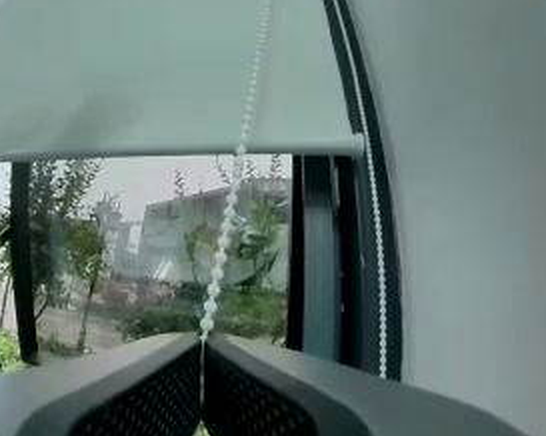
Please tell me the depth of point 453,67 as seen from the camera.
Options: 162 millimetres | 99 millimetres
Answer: 162 millimetres
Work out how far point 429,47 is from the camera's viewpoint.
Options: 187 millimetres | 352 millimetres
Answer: 187 millimetres
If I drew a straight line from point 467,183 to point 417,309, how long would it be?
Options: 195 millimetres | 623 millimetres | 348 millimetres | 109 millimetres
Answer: 109 millimetres
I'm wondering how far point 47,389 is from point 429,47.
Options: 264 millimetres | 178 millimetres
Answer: 264 millimetres
